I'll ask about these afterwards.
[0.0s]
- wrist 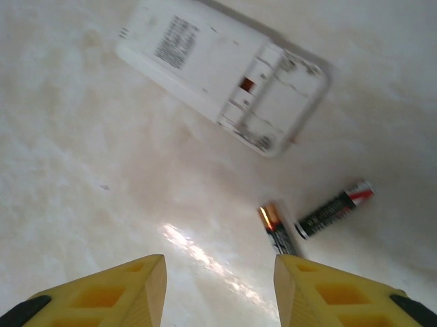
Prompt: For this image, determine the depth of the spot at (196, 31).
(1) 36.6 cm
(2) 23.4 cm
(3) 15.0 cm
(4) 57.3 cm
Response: (3) 15.0 cm

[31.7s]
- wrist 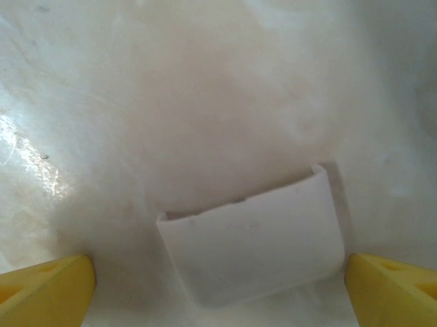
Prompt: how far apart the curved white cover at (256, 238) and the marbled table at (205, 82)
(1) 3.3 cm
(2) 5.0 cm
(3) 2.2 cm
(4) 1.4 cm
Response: (2) 5.0 cm

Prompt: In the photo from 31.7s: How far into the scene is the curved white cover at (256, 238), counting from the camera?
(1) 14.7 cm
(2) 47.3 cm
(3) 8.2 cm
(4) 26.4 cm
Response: (3) 8.2 cm

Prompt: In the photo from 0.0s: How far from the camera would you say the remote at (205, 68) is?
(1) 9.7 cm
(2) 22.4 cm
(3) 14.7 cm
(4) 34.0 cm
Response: (3) 14.7 cm

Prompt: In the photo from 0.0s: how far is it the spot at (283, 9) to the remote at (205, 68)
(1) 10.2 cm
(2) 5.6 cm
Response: (2) 5.6 cm

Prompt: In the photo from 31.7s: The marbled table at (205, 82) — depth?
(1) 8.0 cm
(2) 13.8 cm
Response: (1) 8.0 cm

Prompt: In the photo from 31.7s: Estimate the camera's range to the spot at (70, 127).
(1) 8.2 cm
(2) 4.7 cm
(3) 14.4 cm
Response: (1) 8.2 cm

